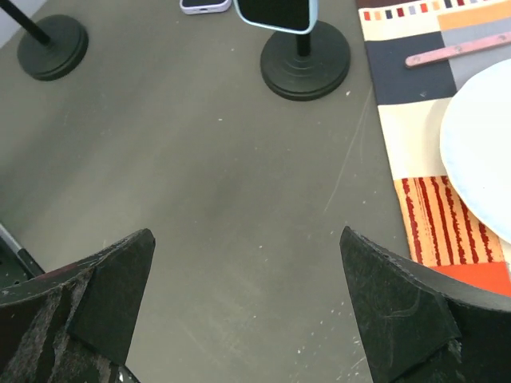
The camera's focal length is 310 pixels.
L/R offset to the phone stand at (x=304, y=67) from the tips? Right by 6.4 cm
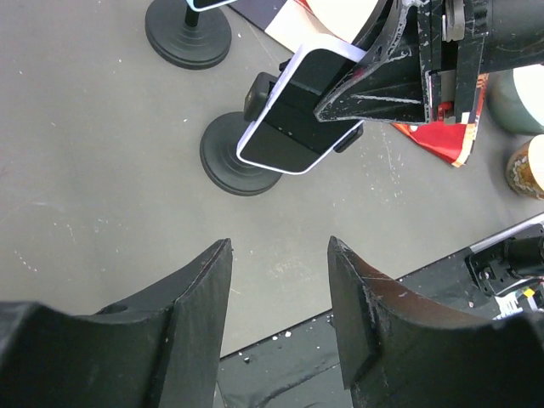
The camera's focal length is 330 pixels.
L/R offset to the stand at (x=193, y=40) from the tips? Left by 11.3 cm
